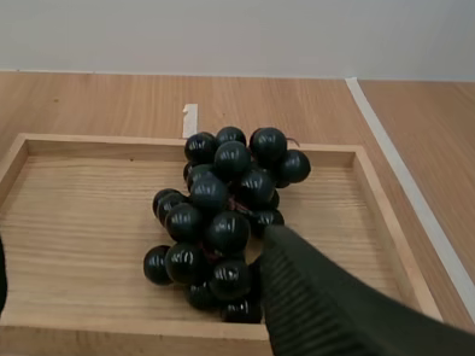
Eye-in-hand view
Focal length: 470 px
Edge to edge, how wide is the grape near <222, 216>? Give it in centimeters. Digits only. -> 1.9
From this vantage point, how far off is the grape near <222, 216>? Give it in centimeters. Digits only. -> 23.3
